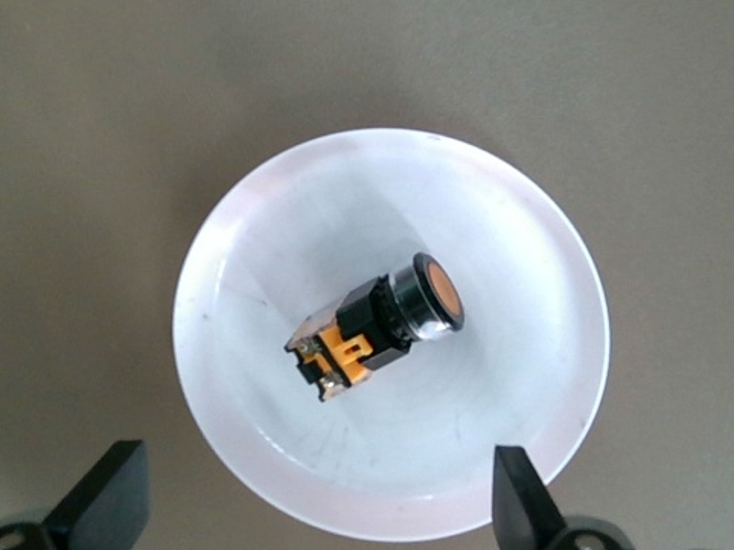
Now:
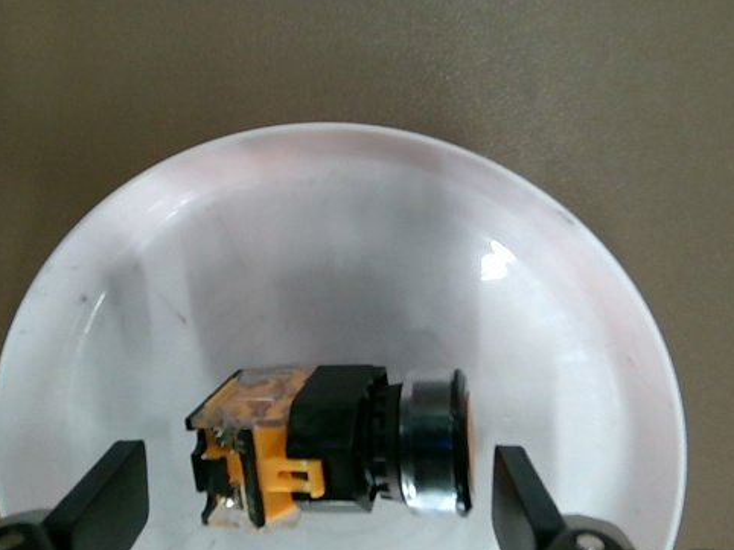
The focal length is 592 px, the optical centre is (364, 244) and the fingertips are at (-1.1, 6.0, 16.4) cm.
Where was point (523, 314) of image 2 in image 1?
[455, 204]
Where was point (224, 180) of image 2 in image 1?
[247, 211]
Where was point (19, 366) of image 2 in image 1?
[189, 368]
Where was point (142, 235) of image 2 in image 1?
[218, 265]
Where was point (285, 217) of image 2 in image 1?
[290, 215]
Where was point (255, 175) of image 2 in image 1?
[262, 201]
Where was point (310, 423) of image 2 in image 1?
[348, 318]
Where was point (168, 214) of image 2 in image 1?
[226, 246]
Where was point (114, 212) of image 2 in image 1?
[197, 258]
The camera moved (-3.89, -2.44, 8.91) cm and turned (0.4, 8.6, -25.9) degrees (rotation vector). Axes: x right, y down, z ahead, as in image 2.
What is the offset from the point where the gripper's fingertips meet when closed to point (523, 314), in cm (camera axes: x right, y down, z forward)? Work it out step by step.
In image 1: (455, 204)
Lens distortion: small
Corrected for the turn = (455, 204) rotated by (-0.4, -8.6, 25.9) degrees = (376, 232)
Disparity in x = 376 - 523 = -147 px
Pixels from centre = 376 - 364 = 12 px
Depth = (focal length * move right - pixels from centre * move ahead) / disparity = (592 * (-3.89) - 12 * 8.91) / (-147) = (-2302.88 - 106.92) / (-147) = -2409.8 / (-147) = 16.4 cm
Right of the camera = (x - centre x) * depth / focal length = (523 - 364) * 16.4 / 592 = 4.4 cm
Down from the camera = (y - centre y) * depth / focal length = (314 - 244) * 16.4 / 592 = 1.9 cm
From the fingertips = (right, down, depth) - fingertips = (4.4, 1.9, 16.4) - (-1.1, 6.0, 16.4) = (5.5, -4.1, 0.0) cm
Between the fingers? no
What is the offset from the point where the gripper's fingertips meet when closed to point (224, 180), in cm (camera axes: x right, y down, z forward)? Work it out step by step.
In image 1: (247, 211)
Lens distortion: small
Corrected for the turn = (247, 211) rotated by (-0.4, -8.6, 25.9) degrees = (181, 144)
Disparity in x = 181 - 224 = -43 px
Pixels from centre = 181 - 364 = -183 px
Depth = (focal length * move right - pixels from centre * move ahead) / disparity = (592 * (-3.89) - (-183) * 8.91) / (-43) = (-2302.88 - (-1630.53)) / (-43) = -672.35 / (-43) = 15.6 cm
Right of the camera = (x - centre x) * depth / focal length = (224 - 364) * 15.6 / 592 = -3.7 cm
Down from the camera = (y - centre y) * depth / focal length = (180 - 244) * 15.6 / 592 = -1.7 cm
From the fingertips = (right, down, depth) - fingertips = (-3.7, -1.7, 15.6) - (-1.1, 6.0, 16.4) = (-2.6, -7.7, -0.8) cm
Between the fingers? no
